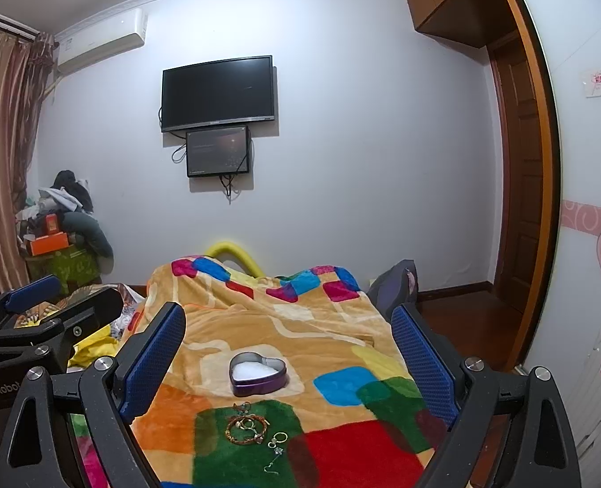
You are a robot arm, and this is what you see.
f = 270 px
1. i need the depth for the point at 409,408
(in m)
0.34 meters
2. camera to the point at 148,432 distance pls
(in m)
0.26 meters
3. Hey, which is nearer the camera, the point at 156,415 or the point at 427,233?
the point at 156,415
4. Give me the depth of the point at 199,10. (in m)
1.32 meters
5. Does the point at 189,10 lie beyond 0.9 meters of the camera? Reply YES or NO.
YES
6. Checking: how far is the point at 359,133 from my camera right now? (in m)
1.61 meters
